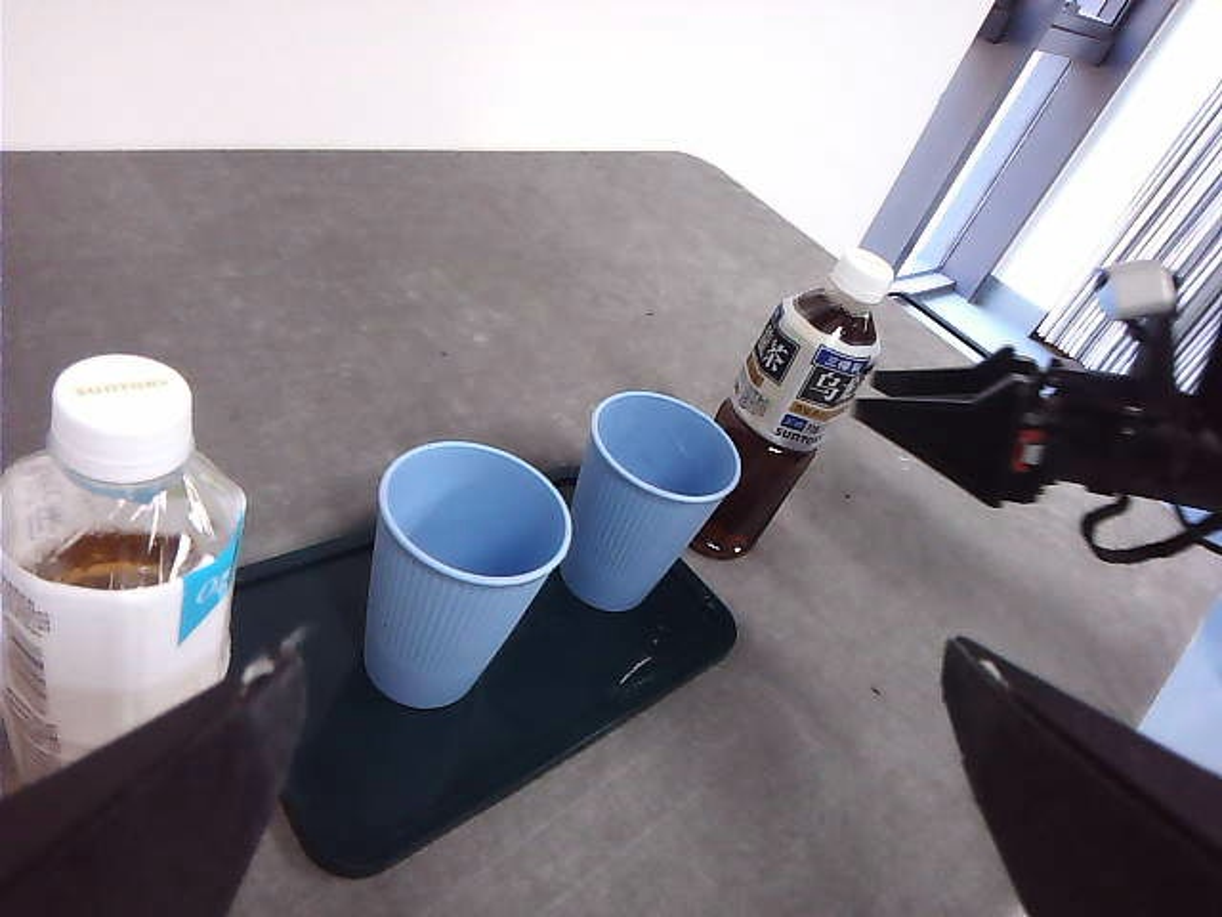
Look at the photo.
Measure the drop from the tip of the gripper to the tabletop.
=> around 27.5 cm
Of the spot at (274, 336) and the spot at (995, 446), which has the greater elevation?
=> the spot at (995, 446)
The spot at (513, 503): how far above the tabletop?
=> around 9.4 cm
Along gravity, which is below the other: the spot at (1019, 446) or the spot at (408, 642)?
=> the spot at (408, 642)
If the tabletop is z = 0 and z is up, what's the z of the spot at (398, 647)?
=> around 4.8 cm
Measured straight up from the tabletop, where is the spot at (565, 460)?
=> around 0.0 cm
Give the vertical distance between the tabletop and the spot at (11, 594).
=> around 16.0 cm
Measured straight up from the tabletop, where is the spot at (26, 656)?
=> around 13.7 cm
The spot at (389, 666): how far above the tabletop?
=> around 2.9 cm
